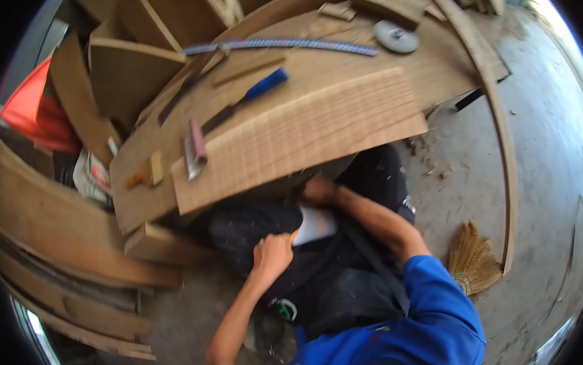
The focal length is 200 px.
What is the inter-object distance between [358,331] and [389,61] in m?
0.469

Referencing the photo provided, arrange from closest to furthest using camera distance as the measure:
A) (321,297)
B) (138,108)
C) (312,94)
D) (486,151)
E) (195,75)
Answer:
(321,297), (312,94), (195,75), (486,151), (138,108)

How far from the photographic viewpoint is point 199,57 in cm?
39.4

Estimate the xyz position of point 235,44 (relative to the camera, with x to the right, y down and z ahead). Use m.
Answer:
(-0.130, -0.314, 0.376)

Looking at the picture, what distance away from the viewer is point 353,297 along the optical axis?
0.263m

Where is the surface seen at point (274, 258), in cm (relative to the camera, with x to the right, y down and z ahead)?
(-3.1, 13.8, 35.4)

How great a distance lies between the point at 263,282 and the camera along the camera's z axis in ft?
1.068

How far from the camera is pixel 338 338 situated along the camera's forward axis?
234 millimetres

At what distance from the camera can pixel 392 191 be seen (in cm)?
39.5

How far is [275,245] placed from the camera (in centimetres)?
37.1

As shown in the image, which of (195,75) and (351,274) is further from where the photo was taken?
(195,75)

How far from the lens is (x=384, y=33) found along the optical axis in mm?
300

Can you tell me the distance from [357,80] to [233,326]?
48.6 centimetres

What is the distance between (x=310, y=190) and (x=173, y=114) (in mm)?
380

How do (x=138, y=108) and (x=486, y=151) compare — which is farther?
(x=138, y=108)

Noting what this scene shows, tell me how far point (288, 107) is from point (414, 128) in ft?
0.737

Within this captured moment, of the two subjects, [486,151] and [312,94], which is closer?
[312,94]

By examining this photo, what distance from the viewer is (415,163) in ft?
1.813

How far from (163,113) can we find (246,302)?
468 mm

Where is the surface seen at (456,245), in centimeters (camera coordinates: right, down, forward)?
(51.0, 19.4, 45.3)

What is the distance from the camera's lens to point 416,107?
293 mm

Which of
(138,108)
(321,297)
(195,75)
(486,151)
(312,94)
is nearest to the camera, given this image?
(321,297)

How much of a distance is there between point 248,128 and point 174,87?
0.274 metres
